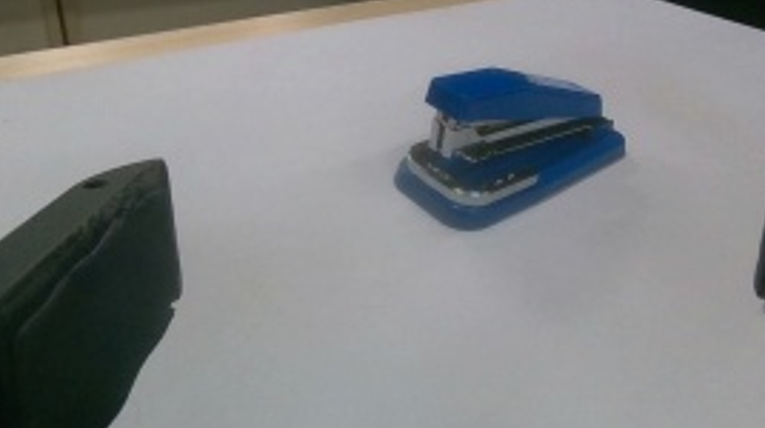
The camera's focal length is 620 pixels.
Q: how long is the stapler at [520, 138]
Use a full sentence.
A: The physical length of the stapler at [520, 138] comes to roughly 11 cm.
Q: i need the depth for the stapler at [520, 138]
Use a full sentence.
A: The stapler at [520, 138] appears at a camera distance of 31 cm.
Q: What's the minimum gripper opening that fits around the stapler at [520, 138]? Use a full sentence.
A: The real width of the stapler at [520, 138] is roughly 7 cm.
